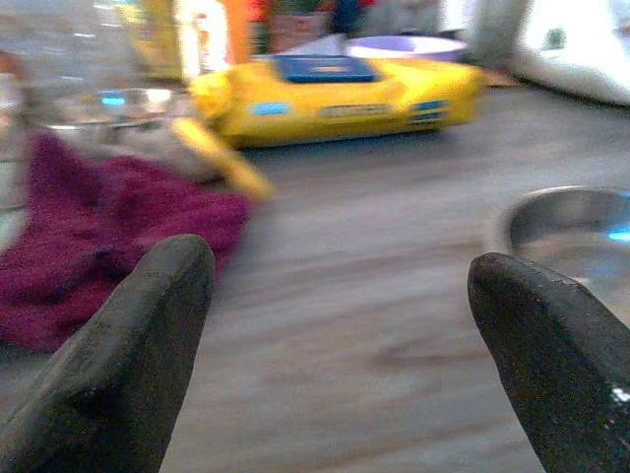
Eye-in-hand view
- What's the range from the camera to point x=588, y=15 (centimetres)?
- 44.5cm
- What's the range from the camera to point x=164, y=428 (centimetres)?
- 7.2cm
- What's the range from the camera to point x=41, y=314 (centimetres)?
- 17.1cm
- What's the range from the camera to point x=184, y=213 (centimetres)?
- 20.5cm
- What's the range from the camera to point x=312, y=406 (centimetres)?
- 15.4cm
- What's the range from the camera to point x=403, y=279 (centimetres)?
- 21.7cm
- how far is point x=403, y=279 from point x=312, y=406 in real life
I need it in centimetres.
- 8.9cm
